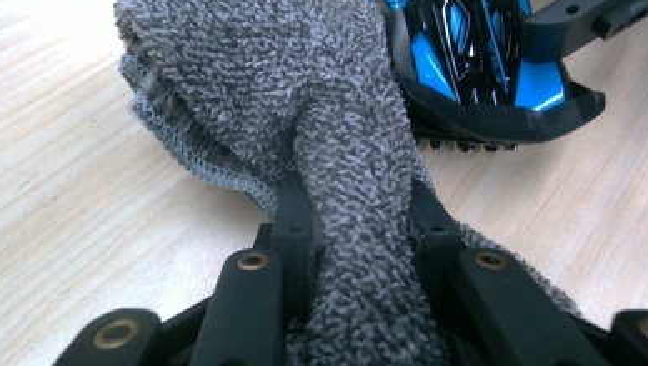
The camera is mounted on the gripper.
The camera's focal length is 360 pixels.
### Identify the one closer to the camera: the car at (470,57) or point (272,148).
Point (272,148)

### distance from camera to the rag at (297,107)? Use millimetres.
81 millimetres

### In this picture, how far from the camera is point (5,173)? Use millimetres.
117 millimetres

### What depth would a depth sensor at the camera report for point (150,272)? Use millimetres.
112 millimetres

